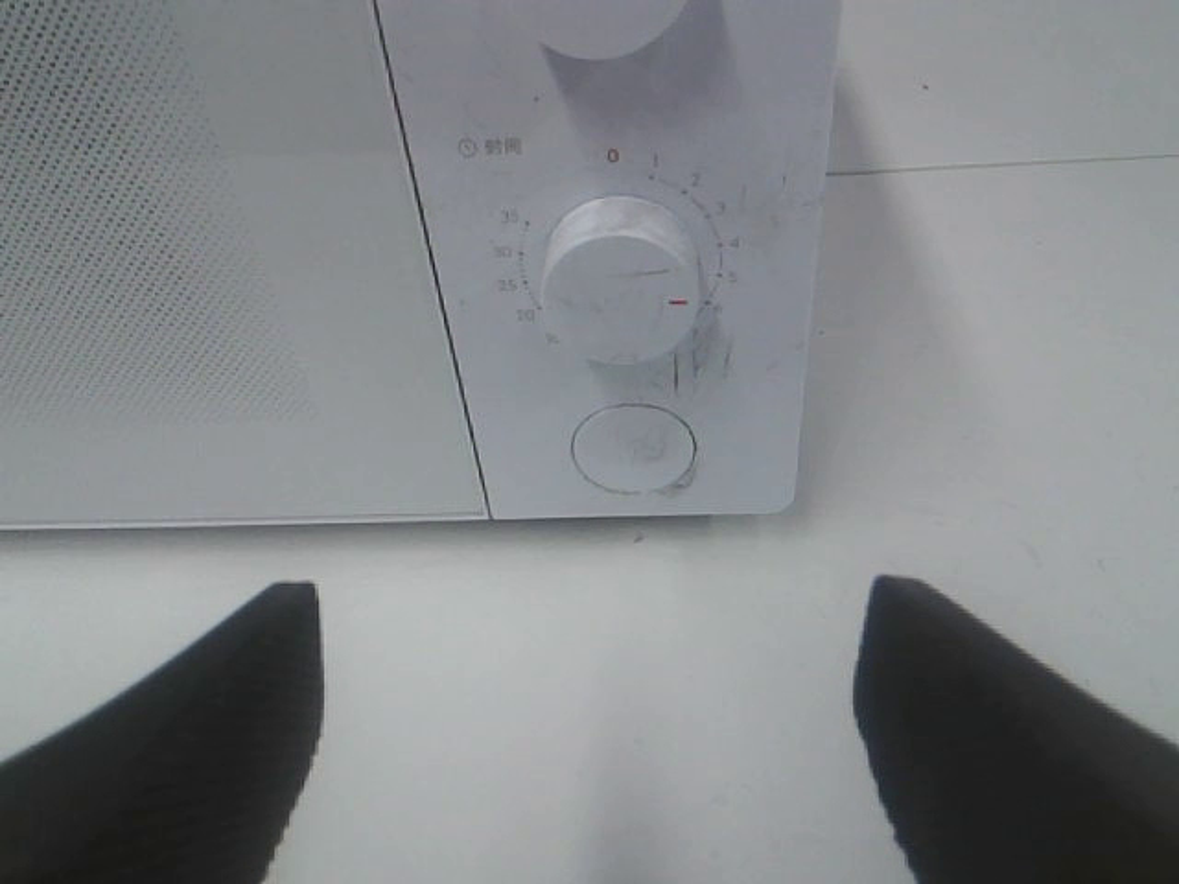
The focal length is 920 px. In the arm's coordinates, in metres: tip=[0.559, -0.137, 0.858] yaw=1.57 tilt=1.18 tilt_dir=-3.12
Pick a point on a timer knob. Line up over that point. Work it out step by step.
Timer knob: pixel (618, 277)
Where the gripper would land: below the picture
Gap right in the picture: about 0.008 m
Gap up in the picture: about 0.102 m
Picture right, in the arm's axes = (cos(yaw), sin(yaw)) = (cos(1.57), sin(1.57)) = (0.001, 1.000)
Picture up, in the arm's axes = (-sin(yaw), cos(yaw)) = (-1.000, 0.001)
Move = gap right * picture right + gap up * picture up = 0.008 * (0.001, 1.000) + 0.102 * (-1.000, 0.001) = (-0.102, 0.008) m
New position = tip + move = (0.559, -0.137) + (-0.102, 0.008) = (0.457, -0.129) m
Length of the move = sqrt((-0.102)^2 + 0.008^2) = 0.102 m
Lined up already (within 0.02 m)? 0.102 >= 0.02, so no
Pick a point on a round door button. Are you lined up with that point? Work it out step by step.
Round door button: pixel (636, 448)
Where the gripper would land: below the picture
Gap right in the picture: about 0.012 m
Gap up in the picture: about 0.114 m
Picture right, in the arm's axes = (cos(yaw), sin(yaw)) = (cos(1.57), sin(1.57)) = (0.001, 1.000)
Picture up, in the arm's axes = (-sin(yaw), cos(yaw)) = (-1.000, 0.001)
Move = gap right * picture right + gap up * picture up = 0.012 * (0.001, 1.000) + 0.114 * (-1.000, 0.001) = (-0.114, 0.012) m
New position = tip + move = (0.559, -0.137) + (-0.114, 0.012) = (0.445, -0.125) m
Length of the move = sqrt((-0.114)^2 + 0.012^2) = 0.115 m
Lined up (within 0.02 m)? 0.115 >= 0.02, so no
